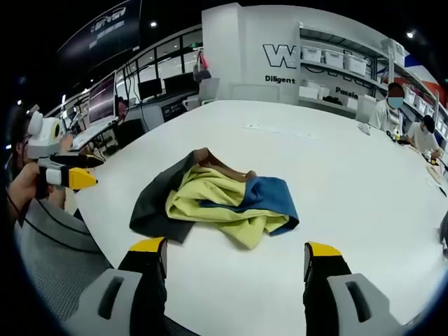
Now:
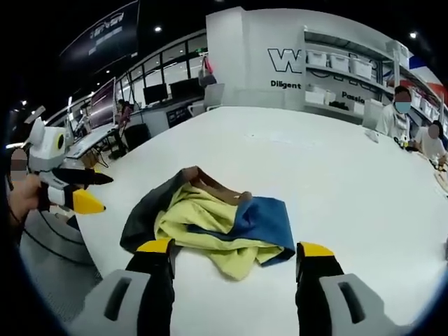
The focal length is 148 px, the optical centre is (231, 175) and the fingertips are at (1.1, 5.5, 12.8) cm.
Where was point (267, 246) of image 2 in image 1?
[274, 216]
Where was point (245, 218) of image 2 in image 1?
[253, 192]
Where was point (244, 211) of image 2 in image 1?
[251, 186]
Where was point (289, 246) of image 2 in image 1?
[293, 215]
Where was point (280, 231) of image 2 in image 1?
[284, 204]
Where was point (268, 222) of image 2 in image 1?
[273, 196]
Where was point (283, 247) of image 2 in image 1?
[288, 216]
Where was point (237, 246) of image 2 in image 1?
[248, 216]
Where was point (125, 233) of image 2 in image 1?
[135, 215]
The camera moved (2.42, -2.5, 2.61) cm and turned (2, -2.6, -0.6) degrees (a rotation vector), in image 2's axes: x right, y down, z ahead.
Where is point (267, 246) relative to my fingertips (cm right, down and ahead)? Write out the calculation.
Same point in image 1: (274, 216)
Lens distortion: too large to triangulate
Depth by eye ≈ 17.0 cm
Right of the camera ≈ 4.6 cm
Down from the camera ≈ 9.2 cm
From the fingertips = (right, down, depth) - fingertips = (4.6, 9.2, 17.0) - (1.1, 5.5, 12.8) = (3.5, 3.7, 4.2) cm
If I closed now, would that point be between the fingertips? no
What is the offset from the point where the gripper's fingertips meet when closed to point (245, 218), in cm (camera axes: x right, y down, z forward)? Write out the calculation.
Same point in image 1: (253, 192)
Lens distortion: too large to triangulate
Depth by eye ≈ 19.7 cm
Right of the camera ≈ 1.8 cm
Down from the camera ≈ 6.0 cm
From the fingertips = (right, down, depth) - fingertips = (1.8, 6.0, 19.7) - (1.1, 5.5, 12.8) = (0.7, 0.5, 6.9) cm
If I closed now, would that point be between the fingertips? no
